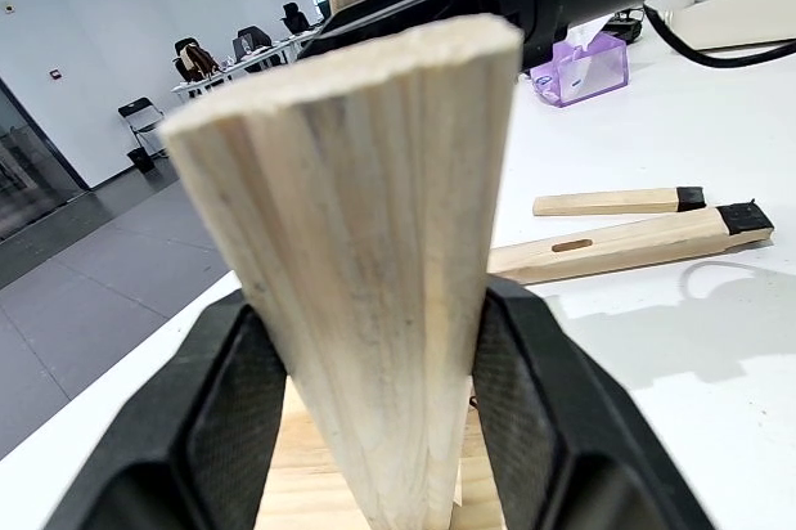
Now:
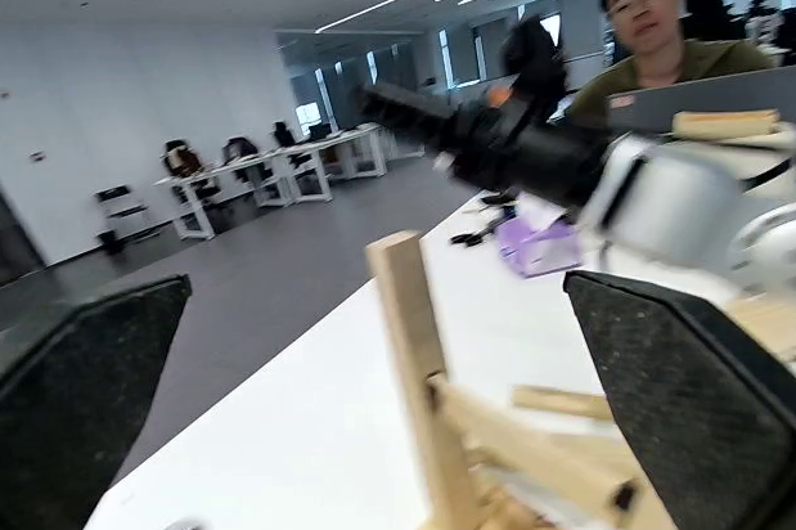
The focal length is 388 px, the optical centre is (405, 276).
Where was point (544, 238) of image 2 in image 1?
[585, 55]
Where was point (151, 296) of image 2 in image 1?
on the gripper
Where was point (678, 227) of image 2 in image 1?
out of view
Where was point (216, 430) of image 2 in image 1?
hidden
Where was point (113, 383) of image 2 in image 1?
on the gripper
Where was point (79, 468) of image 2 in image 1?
on the gripper
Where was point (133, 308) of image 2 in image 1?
on the gripper
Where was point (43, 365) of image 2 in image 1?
on the gripper
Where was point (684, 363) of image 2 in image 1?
on the gripper
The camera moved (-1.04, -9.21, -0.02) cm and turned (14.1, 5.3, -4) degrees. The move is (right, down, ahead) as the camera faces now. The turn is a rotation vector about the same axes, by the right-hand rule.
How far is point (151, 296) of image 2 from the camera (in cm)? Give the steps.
Same point in image 1: it moves with the camera, so can't triangulate
Estimated depth ≈ 7.9 cm
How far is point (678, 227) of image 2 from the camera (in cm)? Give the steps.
Same point in image 1: out of view, so can't triangulate
Estimated depth ≈ 19.7 cm
